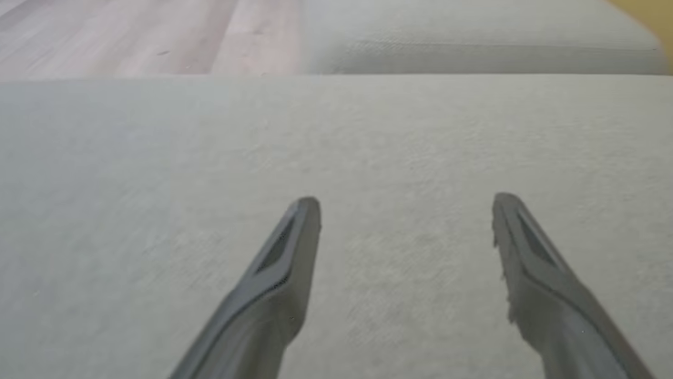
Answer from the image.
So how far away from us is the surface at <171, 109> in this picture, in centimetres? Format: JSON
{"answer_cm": 34.5}
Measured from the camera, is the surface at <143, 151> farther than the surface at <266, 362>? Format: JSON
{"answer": true}
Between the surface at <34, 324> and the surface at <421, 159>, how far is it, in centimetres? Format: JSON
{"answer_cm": 20.9}
